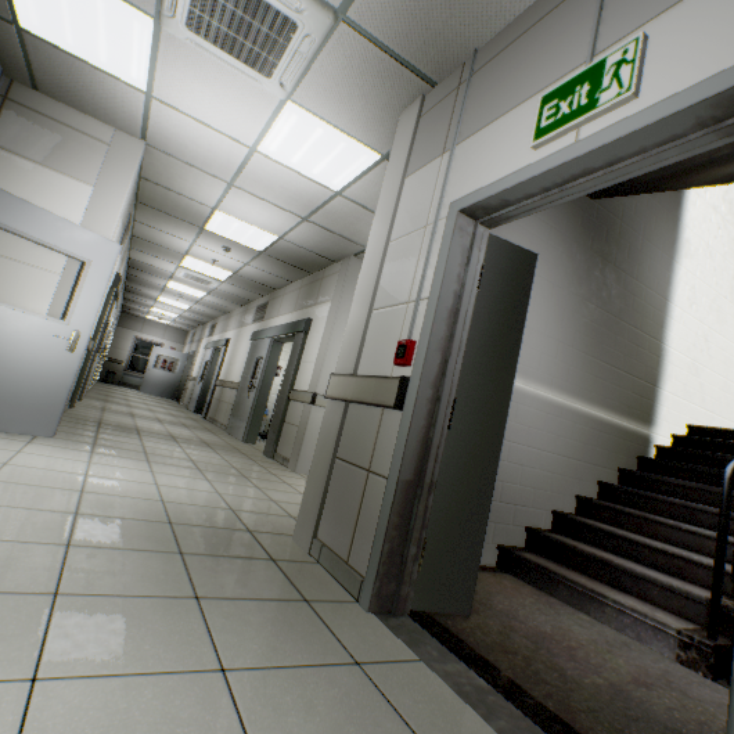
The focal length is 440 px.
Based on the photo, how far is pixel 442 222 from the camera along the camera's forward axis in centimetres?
255

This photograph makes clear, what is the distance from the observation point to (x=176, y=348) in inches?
854

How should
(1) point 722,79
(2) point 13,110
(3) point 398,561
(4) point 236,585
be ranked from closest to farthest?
(1) point 722,79
(4) point 236,585
(3) point 398,561
(2) point 13,110

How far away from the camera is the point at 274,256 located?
760cm

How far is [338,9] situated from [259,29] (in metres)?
0.59

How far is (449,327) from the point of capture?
2.38 m

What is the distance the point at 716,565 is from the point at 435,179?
9.05 feet

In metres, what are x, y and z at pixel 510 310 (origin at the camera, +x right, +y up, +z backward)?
(0.83, 0.33, -2.57)

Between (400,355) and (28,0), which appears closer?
(400,355)

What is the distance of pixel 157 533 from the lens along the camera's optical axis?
8.16 ft

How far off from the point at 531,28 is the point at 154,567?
3314 mm

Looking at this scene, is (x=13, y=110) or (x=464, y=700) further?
(x=13, y=110)

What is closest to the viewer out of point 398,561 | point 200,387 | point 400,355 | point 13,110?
point 398,561

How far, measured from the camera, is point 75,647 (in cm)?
136

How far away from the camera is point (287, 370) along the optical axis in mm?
7537

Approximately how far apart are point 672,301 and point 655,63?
13.8 ft

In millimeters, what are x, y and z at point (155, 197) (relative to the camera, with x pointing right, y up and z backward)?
(-3028, 2444, -6283)

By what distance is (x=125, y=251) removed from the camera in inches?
328

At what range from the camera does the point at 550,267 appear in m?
4.01

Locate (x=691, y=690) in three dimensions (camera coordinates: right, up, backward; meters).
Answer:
(1.55, -1.54, -2.17)

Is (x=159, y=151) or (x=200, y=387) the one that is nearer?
(x=159, y=151)

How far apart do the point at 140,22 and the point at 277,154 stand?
152 centimetres

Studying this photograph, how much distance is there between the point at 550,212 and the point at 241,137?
3.05 meters
